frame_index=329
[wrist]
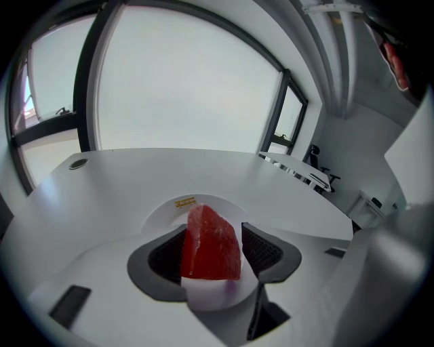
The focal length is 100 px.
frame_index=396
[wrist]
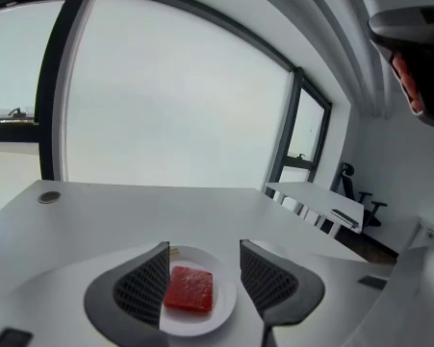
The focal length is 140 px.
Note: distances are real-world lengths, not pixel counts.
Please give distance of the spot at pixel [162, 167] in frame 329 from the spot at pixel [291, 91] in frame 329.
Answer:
1.730 metres
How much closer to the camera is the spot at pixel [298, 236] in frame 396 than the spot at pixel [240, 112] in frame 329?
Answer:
0.450 metres
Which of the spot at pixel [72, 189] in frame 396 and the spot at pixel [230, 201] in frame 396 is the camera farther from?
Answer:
the spot at pixel [230, 201] in frame 396
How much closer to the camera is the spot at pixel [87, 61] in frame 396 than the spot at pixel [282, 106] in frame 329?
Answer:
0.510 metres
